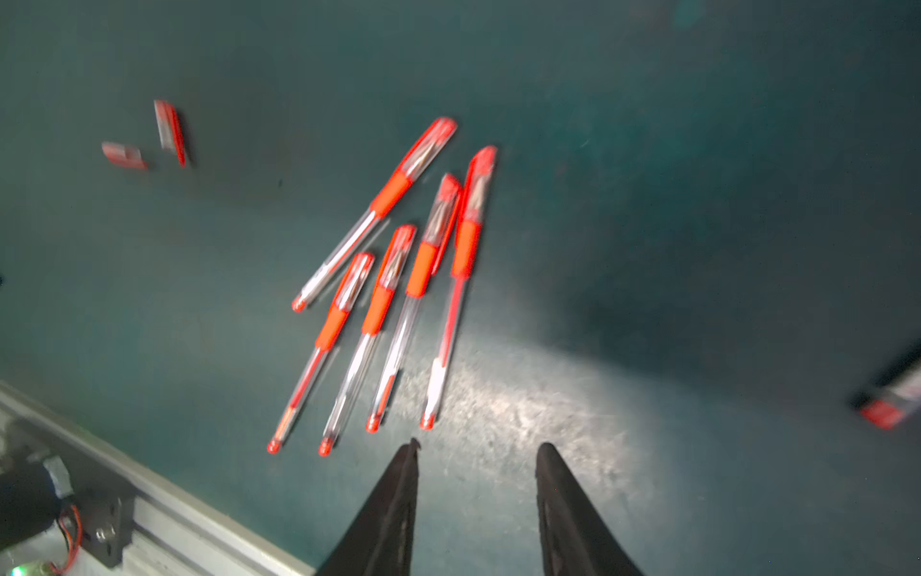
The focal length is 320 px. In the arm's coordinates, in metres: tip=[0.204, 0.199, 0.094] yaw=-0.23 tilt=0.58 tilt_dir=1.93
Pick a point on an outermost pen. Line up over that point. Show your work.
Outermost pen: at (484, 161)
Where the gripper would land: (524, 384)
Offset right in the image ~ -0.021 m
Offset up in the image ~ 0.112 m
Image right, in the arm's axes = (cos(yaw), sin(yaw)) = (cos(-0.23), sin(-0.23)) = (0.974, -0.228)
Image up, in the arm's axes = (-sin(yaw), cos(yaw)) = (0.228, 0.974)
Move = offset right * image right + offset up * image up = -0.021 * (0.974, -0.228) + 0.112 * (0.228, 0.974) = (0.005, 0.114) m
Target = tip + move = (0.204, 0.199) + (0.005, 0.114) = (0.209, 0.313) m
Length of the move = sqrt(0.005**2 + 0.114**2) = 0.114 m
Lined up before moving (within 0.02 m)? 0.114 >= 0.02, so no
